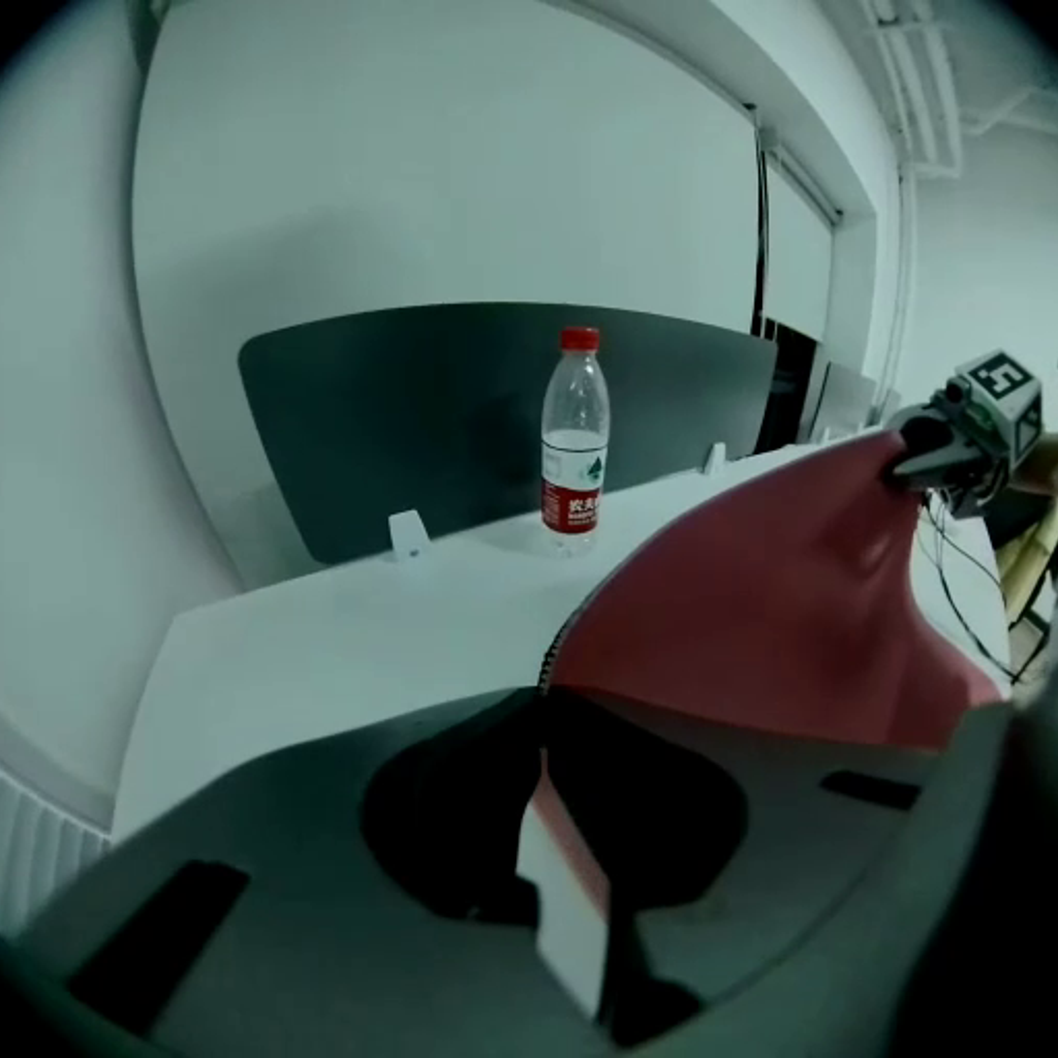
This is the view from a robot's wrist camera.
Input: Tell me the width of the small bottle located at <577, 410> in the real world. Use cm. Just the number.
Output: 5.9
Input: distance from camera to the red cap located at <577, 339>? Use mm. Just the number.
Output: 234
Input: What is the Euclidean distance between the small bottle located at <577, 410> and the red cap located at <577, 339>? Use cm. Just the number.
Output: 6.0
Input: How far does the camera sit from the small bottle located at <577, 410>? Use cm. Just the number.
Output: 25.9
